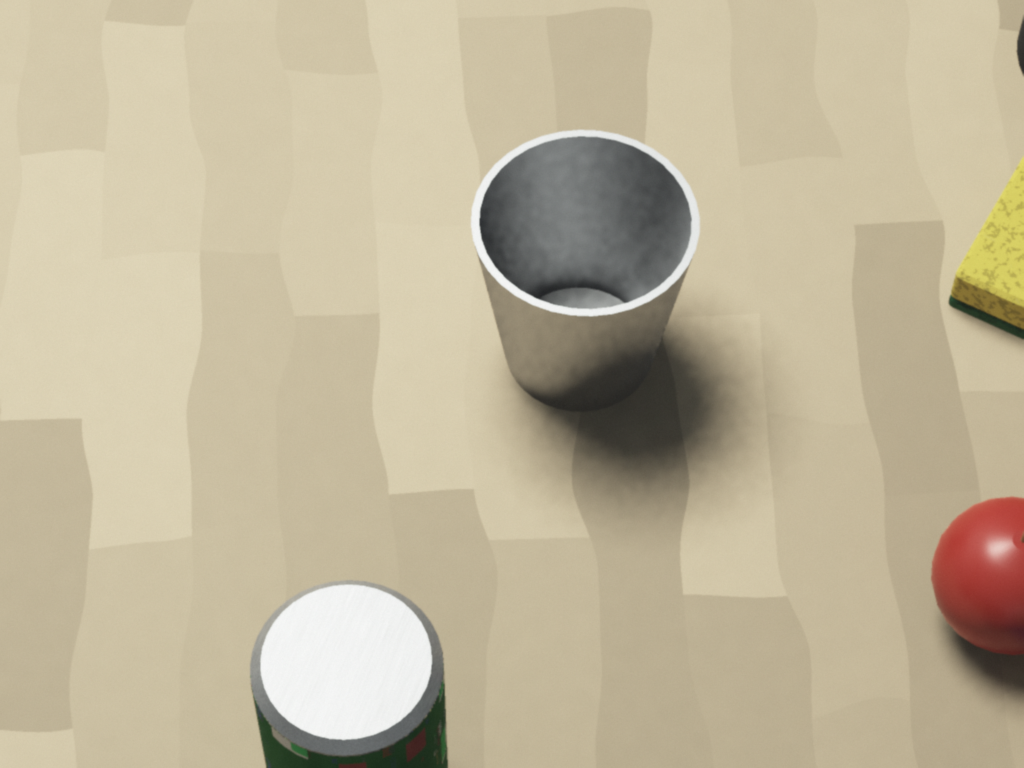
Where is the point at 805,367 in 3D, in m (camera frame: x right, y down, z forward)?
(0.123, -0.007, 1.085)

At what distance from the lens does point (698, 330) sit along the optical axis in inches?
43.09

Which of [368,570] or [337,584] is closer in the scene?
[337,584]

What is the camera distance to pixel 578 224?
3.517 ft

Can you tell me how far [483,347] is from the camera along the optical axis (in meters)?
1.089

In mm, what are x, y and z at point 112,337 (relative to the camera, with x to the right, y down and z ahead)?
(-169, -20, 1091)

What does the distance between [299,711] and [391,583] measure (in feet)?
0.550

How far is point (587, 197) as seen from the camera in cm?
106.0

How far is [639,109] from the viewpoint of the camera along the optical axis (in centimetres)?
115.8

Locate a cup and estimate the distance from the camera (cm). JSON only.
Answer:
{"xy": [583, 254], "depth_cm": 108.5}

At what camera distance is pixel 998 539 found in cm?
97.8

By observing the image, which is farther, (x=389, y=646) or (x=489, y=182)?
(x=489, y=182)

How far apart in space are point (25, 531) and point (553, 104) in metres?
0.307

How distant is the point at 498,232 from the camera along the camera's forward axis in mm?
1044

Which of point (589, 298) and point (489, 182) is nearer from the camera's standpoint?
point (489, 182)

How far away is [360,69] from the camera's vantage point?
116.9 cm

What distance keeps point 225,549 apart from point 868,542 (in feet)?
0.849

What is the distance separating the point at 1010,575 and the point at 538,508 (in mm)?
194
